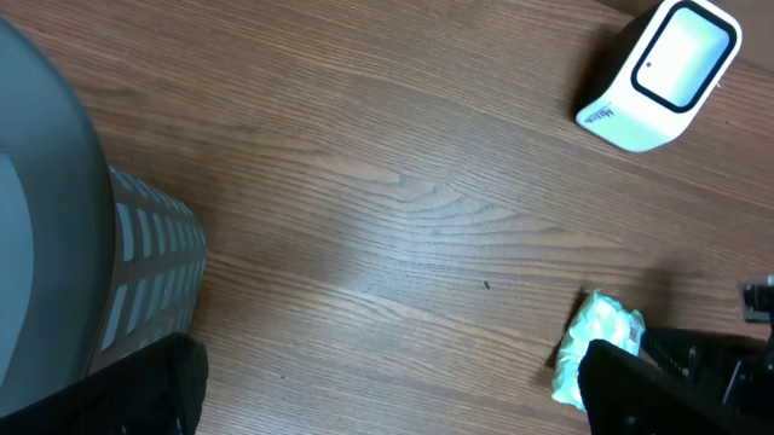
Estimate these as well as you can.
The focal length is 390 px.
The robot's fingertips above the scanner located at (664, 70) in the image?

No

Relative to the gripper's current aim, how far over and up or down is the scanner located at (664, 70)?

Right: 25.6 cm, then up: 3.7 cm

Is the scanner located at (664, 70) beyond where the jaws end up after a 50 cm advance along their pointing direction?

No

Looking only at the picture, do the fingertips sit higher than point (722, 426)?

Yes

